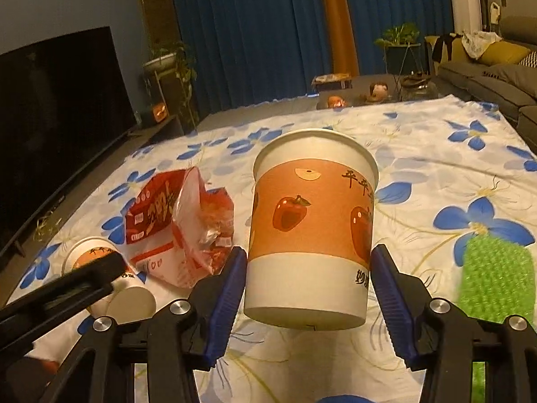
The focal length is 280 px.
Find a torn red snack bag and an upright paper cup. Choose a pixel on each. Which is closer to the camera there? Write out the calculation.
Torn red snack bag: at (175, 225), depth ≈ 17.8 cm
Upright paper cup: at (310, 229), depth ≈ 10.0 cm
Compare the depths: 10.0 < 17.8
Closer: upright paper cup
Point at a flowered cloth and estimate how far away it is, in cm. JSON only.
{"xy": [446, 170], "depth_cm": 30.8}
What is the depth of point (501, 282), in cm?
14.0
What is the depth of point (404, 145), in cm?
37.8
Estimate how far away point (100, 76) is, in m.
1.359
